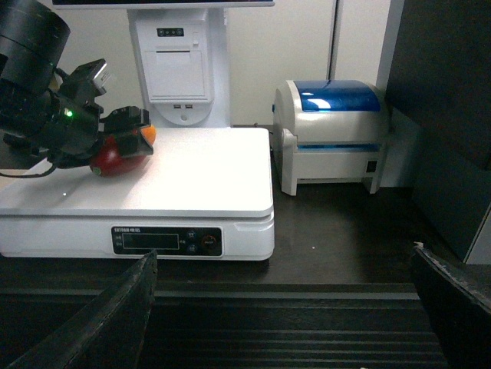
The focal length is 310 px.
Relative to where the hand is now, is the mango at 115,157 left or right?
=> left
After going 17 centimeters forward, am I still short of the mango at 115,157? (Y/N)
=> Y
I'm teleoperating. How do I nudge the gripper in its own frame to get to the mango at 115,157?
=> 17.9 centimeters to the left, 8.4 centimeters down, 26.7 centimeters forward
